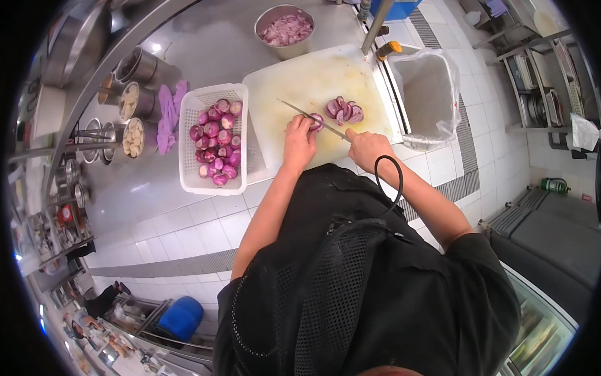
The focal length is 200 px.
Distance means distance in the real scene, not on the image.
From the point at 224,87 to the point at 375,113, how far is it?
44.1 centimetres

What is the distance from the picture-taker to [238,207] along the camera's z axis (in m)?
1.498

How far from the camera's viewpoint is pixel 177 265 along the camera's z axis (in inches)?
66.36

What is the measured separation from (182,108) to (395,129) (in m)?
0.665

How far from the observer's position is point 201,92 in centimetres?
48.8

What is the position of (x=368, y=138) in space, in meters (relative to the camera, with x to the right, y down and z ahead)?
(0.148, -0.106, 0.402)

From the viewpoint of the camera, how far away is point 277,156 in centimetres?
56.8

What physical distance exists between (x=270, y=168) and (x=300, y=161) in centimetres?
13.9

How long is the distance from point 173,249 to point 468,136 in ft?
9.790

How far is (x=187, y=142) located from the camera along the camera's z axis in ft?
1.787

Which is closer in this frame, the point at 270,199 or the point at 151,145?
the point at 270,199

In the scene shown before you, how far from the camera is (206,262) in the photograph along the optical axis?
1657 mm

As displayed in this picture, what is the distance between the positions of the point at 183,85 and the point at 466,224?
926 mm

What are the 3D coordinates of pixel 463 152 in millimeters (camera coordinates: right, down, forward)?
(1373, -290, 1238)

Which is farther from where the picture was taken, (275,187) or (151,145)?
(151,145)

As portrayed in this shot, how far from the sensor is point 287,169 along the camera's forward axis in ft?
1.549

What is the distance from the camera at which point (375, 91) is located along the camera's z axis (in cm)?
50.7

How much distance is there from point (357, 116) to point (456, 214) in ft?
1.207

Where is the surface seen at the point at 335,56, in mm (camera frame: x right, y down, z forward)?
(100, -396, 495)

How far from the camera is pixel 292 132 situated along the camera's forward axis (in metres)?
0.476
